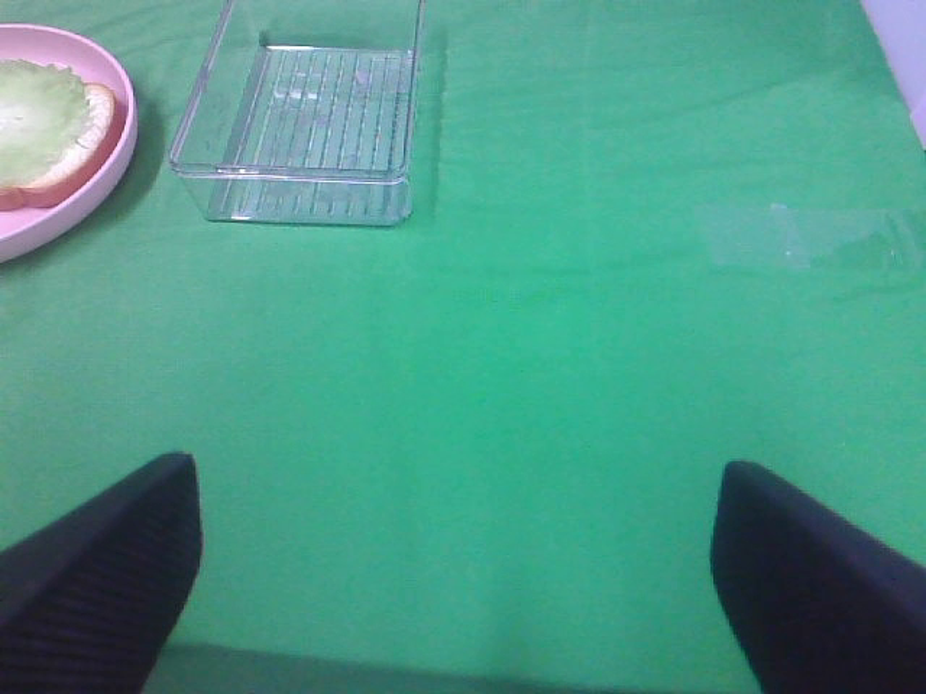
In the wrist camera image, what side-to-side and up-down translation aligns the tool tip with the bread? Answer: left 0.216 m, then up 0.008 m
Distance the end effector must still advance to draw even with the bread? Answer: 0.336 m
